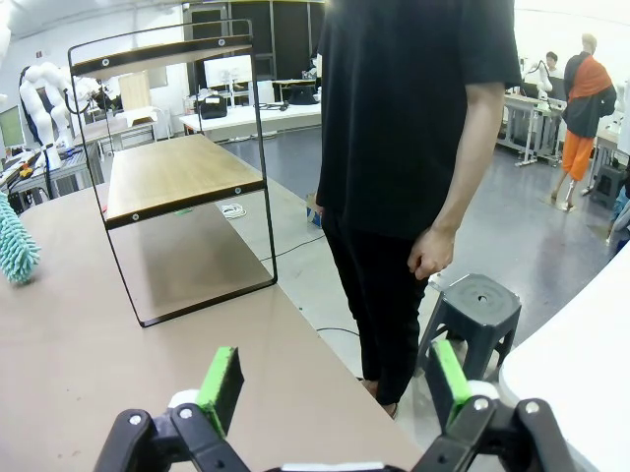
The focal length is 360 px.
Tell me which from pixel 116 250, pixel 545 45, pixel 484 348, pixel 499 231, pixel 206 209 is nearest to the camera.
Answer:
pixel 116 250

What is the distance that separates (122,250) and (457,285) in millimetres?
1044

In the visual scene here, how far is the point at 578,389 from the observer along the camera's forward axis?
0.997ft

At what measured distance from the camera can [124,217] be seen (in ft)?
1.210

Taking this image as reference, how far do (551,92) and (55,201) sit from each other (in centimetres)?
481.9

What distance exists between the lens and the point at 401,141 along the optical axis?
1.817 feet

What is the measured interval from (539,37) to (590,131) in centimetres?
295.0

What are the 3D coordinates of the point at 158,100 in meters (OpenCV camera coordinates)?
(-2.636, -2.443, 5.194)

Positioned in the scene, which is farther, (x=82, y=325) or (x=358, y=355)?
(x=358, y=355)

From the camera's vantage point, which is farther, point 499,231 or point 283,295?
point 499,231

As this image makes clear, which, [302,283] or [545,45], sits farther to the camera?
[545,45]

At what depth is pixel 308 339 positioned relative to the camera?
1.387 ft

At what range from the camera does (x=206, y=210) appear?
767 millimetres

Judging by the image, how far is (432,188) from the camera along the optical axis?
578mm

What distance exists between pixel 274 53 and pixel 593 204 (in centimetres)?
637.2

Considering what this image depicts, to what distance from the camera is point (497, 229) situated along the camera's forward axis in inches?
89.31

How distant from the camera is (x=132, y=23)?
4.365m

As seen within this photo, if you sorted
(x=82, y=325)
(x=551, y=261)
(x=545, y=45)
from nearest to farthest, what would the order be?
1. (x=82, y=325)
2. (x=551, y=261)
3. (x=545, y=45)

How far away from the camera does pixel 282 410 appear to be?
1.094 ft

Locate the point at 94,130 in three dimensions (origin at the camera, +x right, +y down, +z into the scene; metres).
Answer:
(-1.603, -0.842, 2.122)

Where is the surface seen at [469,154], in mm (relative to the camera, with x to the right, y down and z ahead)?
(240, -143, 508)

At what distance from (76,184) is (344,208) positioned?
250.8 centimetres

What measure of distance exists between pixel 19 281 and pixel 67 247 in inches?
5.76
